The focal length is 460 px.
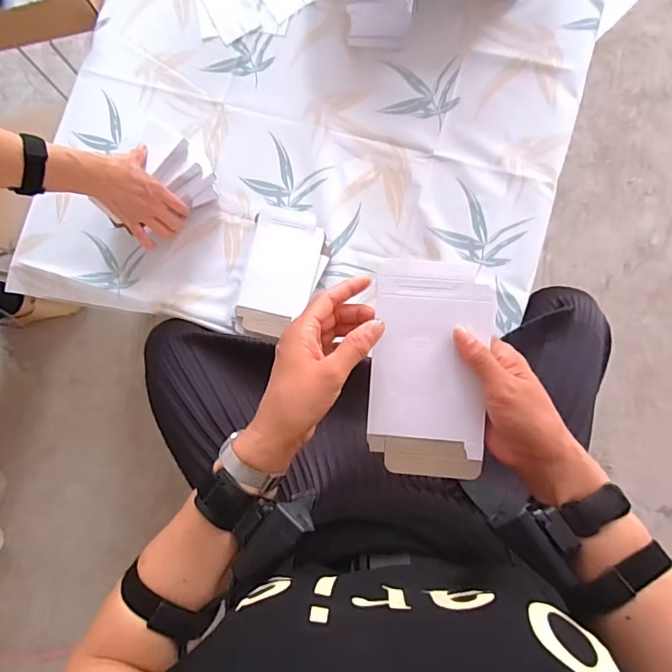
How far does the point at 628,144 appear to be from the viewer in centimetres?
119.0

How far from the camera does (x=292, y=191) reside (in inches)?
28.20

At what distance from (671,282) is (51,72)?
5.462 ft

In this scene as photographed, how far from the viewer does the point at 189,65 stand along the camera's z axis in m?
0.75

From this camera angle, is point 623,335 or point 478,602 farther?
point 623,335

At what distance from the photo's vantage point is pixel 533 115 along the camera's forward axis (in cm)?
70.1

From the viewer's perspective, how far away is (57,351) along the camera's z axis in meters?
1.20

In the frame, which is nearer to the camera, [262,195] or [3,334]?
[262,195]

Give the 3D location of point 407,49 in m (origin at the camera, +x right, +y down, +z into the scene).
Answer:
(0.111, -0.450, 0.735)

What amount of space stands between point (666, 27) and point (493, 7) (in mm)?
852

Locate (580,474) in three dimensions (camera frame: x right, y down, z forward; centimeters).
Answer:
(19.1, 10.9, 37.6)

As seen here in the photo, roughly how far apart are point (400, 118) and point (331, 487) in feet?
1.82

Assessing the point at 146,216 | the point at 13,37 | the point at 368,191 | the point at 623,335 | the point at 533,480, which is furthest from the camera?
the point at 623,335

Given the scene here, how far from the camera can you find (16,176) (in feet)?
1.63

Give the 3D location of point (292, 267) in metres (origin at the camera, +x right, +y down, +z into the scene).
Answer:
(-0.065, -0.101, 0.680)

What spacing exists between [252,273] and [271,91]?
30.8 centimetres

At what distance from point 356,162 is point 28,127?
39.84 inches

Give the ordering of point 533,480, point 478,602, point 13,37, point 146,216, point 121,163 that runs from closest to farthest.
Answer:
point 478,602, point 533,480, point 121,163, point 146,216, point 13,37

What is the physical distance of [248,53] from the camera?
2.462 ft

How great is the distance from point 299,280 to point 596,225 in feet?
2.85

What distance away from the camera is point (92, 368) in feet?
3.92

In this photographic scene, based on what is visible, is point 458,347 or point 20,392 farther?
point 20,392

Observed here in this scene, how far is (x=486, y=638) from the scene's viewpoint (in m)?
0.25
